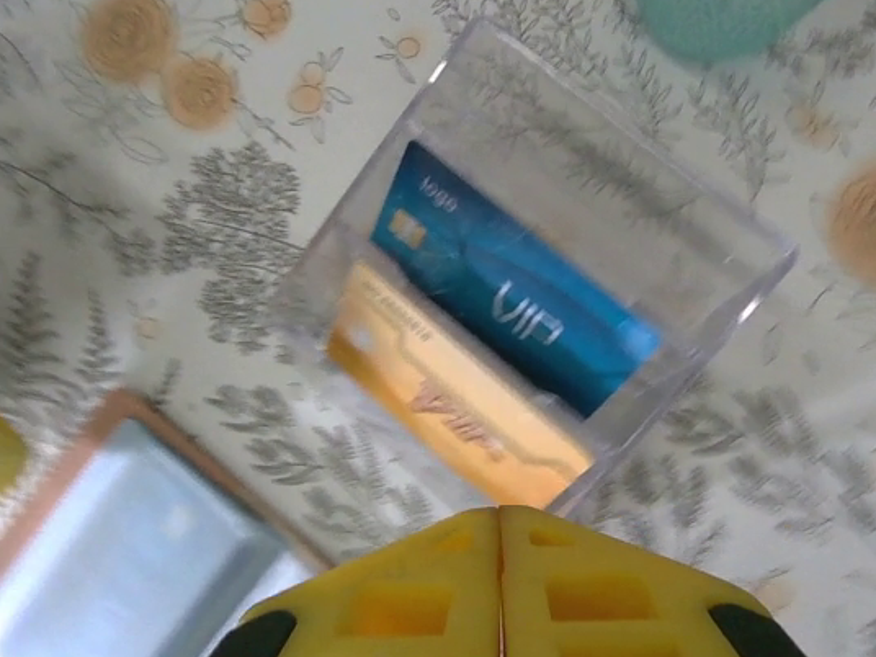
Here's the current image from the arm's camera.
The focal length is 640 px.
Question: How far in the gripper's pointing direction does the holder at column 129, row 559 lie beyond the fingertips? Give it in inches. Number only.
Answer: 3.4

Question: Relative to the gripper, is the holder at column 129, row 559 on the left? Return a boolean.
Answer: true

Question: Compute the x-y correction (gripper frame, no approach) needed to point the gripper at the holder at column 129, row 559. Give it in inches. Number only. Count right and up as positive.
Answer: -4.8, -3.9

